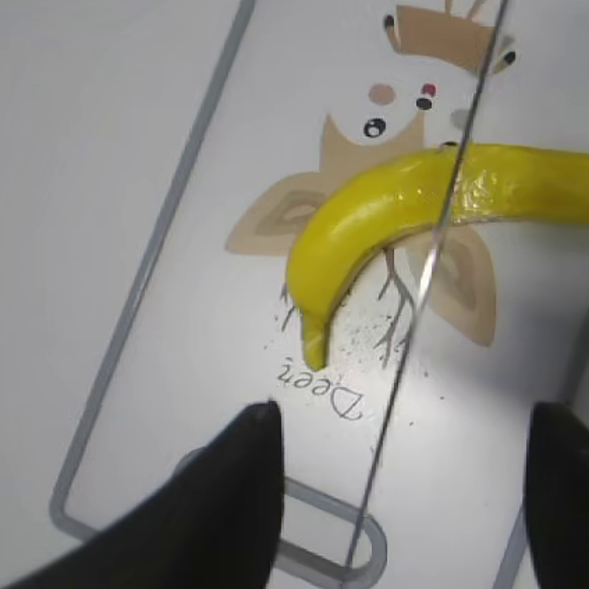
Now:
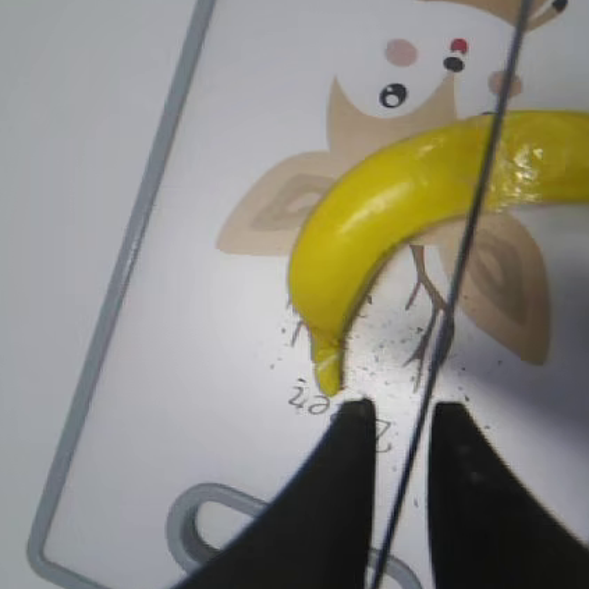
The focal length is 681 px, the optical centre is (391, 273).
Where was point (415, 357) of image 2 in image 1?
[384, 340]
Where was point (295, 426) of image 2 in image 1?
[282, 398]
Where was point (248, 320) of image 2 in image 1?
[248, 308]
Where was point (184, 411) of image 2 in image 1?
[190, 384]
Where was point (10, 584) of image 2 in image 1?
[27, 536]
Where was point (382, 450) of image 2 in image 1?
[353, 418]
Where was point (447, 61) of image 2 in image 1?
[419, 102]
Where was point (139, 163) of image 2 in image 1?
[162, 175]
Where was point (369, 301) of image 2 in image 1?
[349, 293]
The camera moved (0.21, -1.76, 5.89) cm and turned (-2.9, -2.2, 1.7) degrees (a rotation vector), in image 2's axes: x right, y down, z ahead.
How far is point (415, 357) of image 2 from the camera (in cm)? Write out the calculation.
Same point in image 1: (384, 340)
Lens distortion: small
Corrected for the turn = (384, 340) rotated by (2.9, 2.2, -1.7) degrees = (412, 305)
Shift in y = 305 - 357 = -52 px
Pixels from centre = 305 - 273 = 32 px
Depth = (focal length × move down - pixels from centre × move ahead) / shift = (681 × (-1.76) - 32 × 5.89) / (-52) = (-1198.56 - 188.48) / (-52) = -1387.04 / (-52) = 26.7 cm
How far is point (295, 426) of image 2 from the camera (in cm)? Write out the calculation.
Same point in image 1: (282, 398)
Lens distortion: small
Corrected for the turn = (282, 398) rotated by (2.9, 2.2, -1.7) degrees = (313, 365)
Shift in y = 365 - 426 = -61 px
Pixels from centre = 365 - 273 = 92 px
Depth = (focal length × move down - pixels from centre × move ahead) / shift = (681 × (-1.76) - 92 × 5.89) / (-61) = (-1198.56 - 541.88) / (-61) = -1740.44 / (-61) = 28.5 cm
